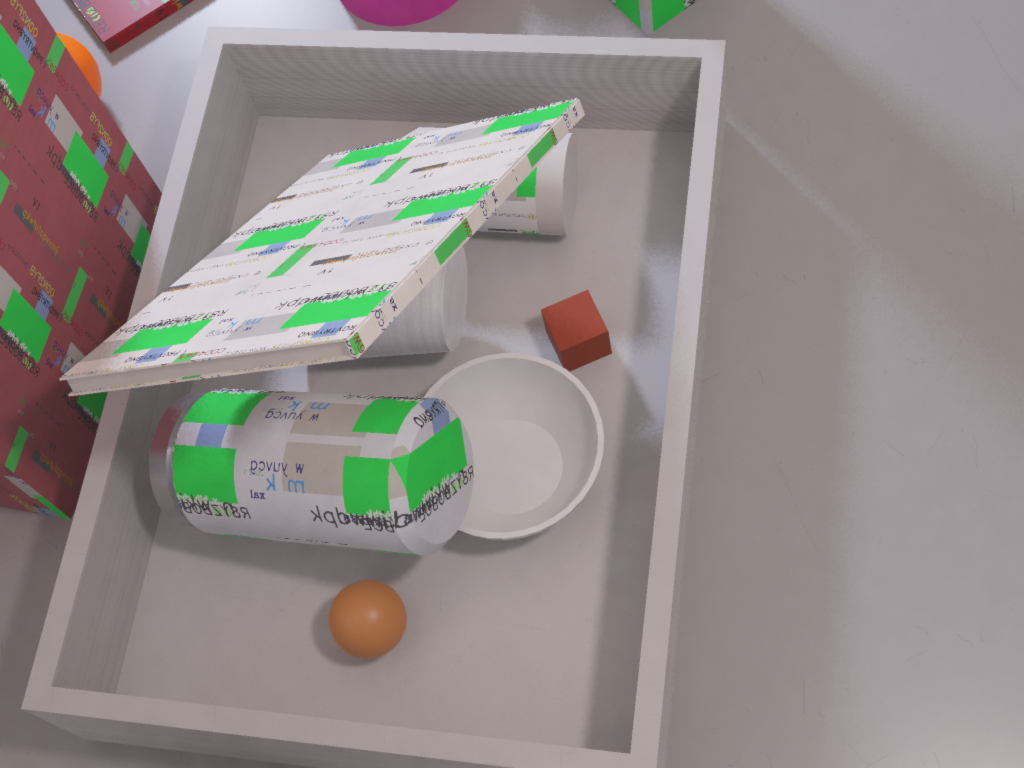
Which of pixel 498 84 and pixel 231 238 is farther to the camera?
pixel 498 84

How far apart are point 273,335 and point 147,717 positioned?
0.687ft

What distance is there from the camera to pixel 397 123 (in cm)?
87.9

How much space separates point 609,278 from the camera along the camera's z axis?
81.4cm

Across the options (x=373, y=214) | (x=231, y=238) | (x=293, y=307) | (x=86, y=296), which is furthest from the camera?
(x=86, y=296)

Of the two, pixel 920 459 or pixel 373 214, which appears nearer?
pixel 373 214

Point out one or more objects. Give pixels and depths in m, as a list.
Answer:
- cube [576, 331]: 0.771 m
- jar [315, 468]: 0.674 m

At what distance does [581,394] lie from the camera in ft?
2.451

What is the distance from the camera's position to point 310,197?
0.743 m

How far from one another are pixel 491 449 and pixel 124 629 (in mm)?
216

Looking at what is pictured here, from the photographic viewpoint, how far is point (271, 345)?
570 millimetres

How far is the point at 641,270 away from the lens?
32.02 inches

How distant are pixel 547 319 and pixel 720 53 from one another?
17.3 cm

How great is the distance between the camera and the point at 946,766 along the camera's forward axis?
2.240 feet

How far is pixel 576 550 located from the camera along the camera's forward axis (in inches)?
29.49

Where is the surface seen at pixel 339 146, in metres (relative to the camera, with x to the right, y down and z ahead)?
(-0.106, -0.145, 0.877)

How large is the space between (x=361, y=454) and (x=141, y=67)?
15.52 inches

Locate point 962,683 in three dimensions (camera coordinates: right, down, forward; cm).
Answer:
(21.9, 14.6, 69.8)
